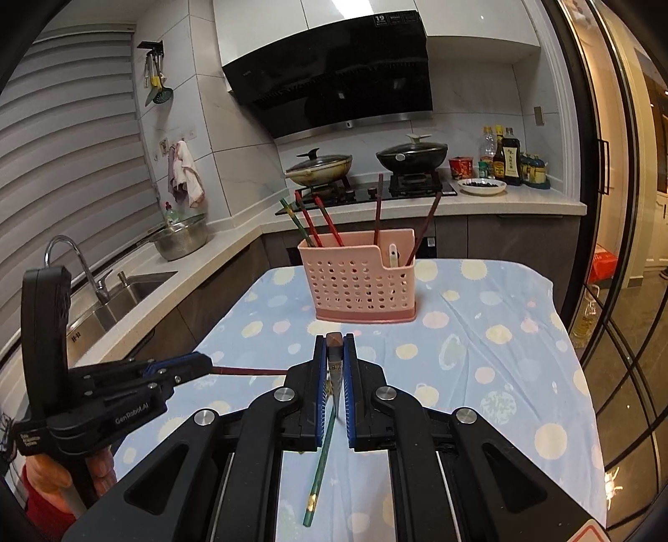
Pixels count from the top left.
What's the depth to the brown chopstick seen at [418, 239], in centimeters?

39.6 cm

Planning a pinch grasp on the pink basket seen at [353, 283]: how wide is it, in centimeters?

17.8 cm

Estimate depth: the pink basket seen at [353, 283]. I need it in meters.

0.417 m

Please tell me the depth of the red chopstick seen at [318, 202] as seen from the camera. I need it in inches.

17.4 in

